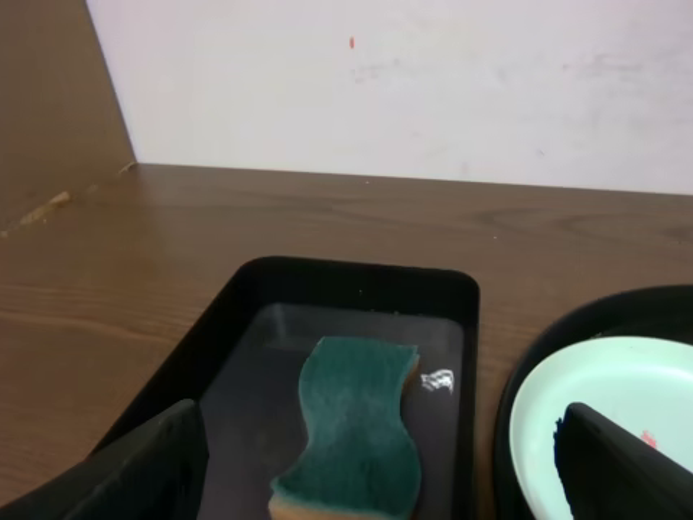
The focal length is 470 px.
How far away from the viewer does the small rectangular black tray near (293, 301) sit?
About 399 millimeters.
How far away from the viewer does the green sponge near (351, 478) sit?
About 231 millimeters.
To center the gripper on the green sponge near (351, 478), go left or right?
That's left.
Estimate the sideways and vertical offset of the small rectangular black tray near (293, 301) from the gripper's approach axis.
Move the gripper 74 millimeters to the left and 134 millimeters down.
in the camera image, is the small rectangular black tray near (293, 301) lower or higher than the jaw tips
The small rectangular black tray near (293, 301) is higher in the camera image.
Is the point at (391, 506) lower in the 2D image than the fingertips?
Yes.
